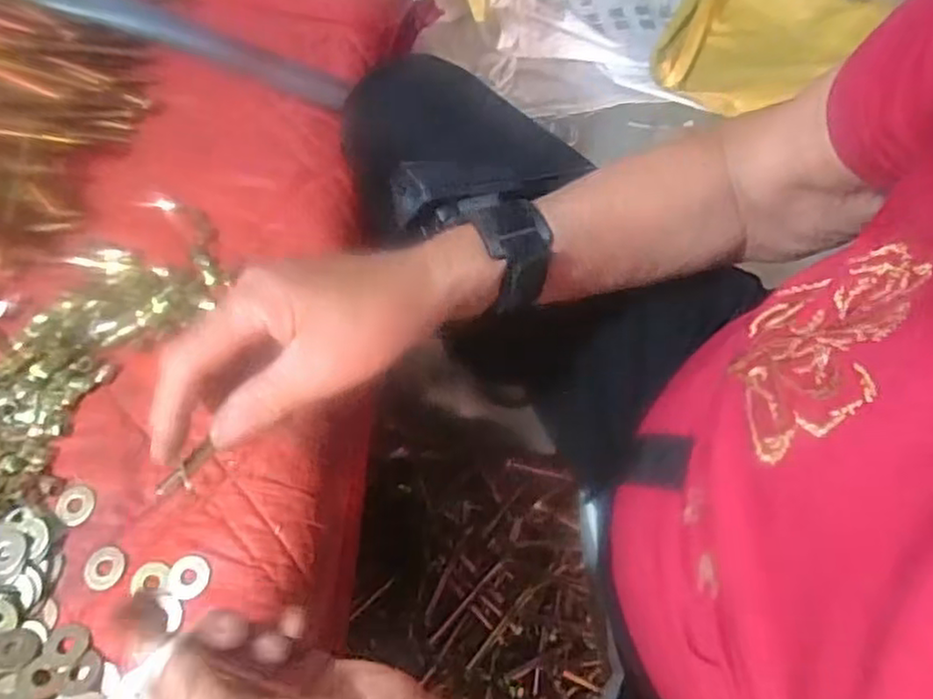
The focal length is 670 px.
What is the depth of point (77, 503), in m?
0.38
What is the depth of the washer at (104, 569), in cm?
36.8
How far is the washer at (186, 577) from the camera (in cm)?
36.3
